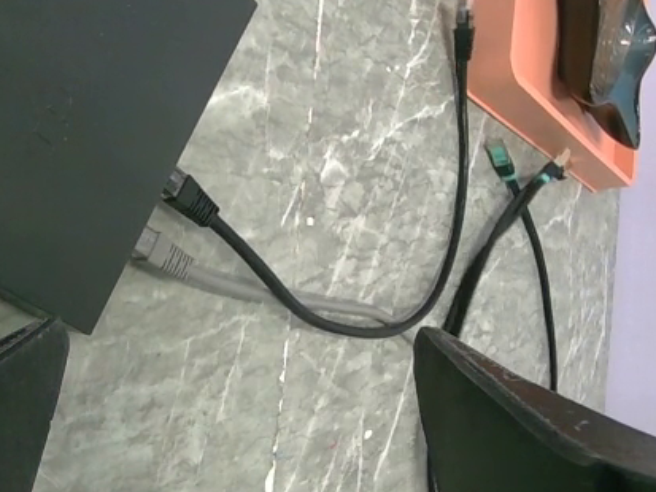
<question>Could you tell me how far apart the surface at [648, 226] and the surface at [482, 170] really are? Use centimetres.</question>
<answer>About 43.5 cm apart.</answer>
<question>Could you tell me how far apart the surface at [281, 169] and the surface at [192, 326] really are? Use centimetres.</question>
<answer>About 9.6 cm apart.</answer>
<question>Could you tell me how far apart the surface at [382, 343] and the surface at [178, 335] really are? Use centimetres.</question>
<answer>About 16.2 cm apart.</answer>
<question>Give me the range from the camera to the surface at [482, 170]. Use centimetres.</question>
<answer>It's 50.0 cm away.</answer>
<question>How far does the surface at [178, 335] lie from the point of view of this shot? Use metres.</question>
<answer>Somewhere near 0.269 m.</answer>
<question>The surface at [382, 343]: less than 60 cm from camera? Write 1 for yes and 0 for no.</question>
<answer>1</answer>
